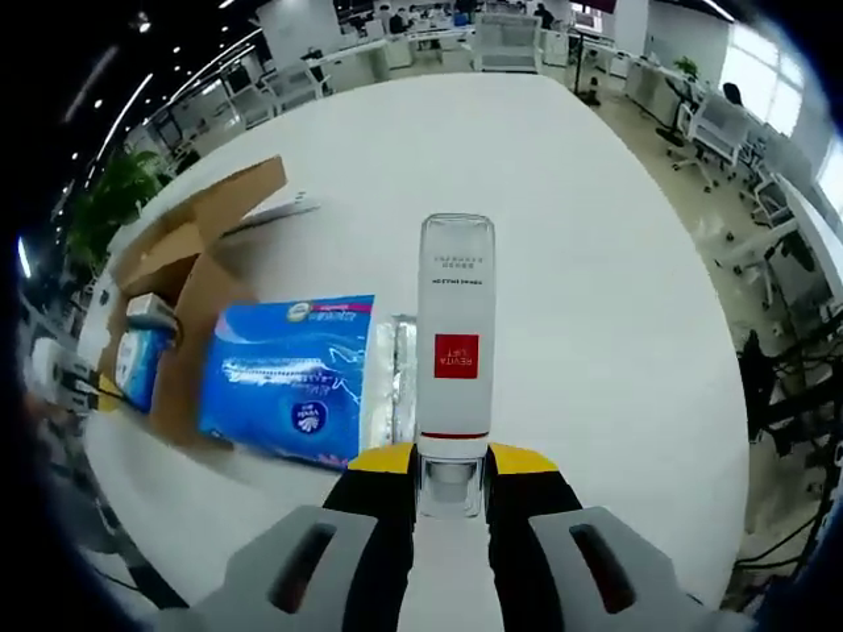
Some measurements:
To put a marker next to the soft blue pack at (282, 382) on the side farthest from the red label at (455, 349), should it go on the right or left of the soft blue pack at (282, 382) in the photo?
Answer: Left
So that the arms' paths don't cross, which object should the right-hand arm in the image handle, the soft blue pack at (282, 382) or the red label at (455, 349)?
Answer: The red label
